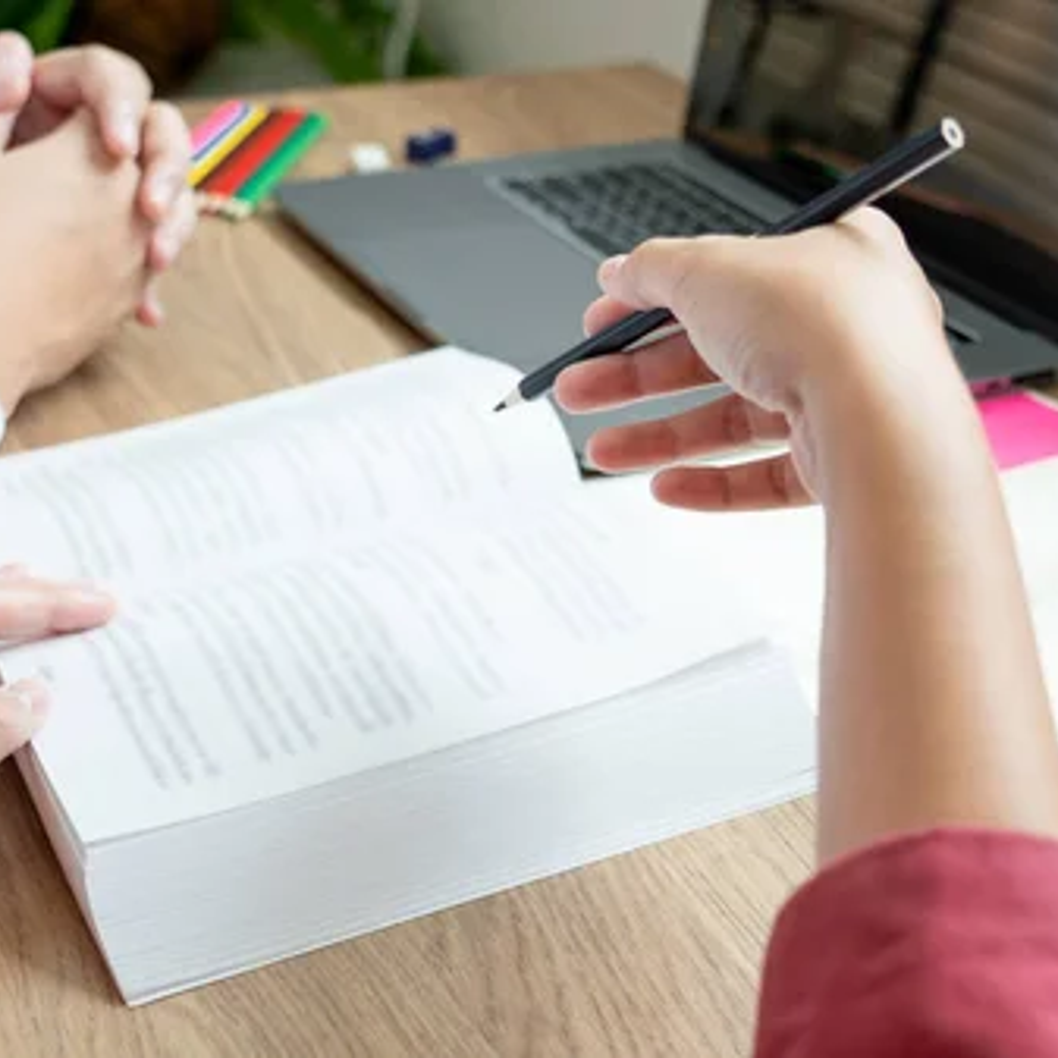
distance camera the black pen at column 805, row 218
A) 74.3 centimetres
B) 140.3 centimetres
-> A)
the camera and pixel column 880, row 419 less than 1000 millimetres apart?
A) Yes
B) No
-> A)
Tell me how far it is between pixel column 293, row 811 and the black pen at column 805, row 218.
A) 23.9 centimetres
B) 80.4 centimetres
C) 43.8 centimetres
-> A)
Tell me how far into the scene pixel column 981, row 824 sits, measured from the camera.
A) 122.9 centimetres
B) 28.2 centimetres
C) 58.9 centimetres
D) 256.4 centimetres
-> C)
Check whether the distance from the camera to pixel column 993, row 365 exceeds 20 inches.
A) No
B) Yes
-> B)
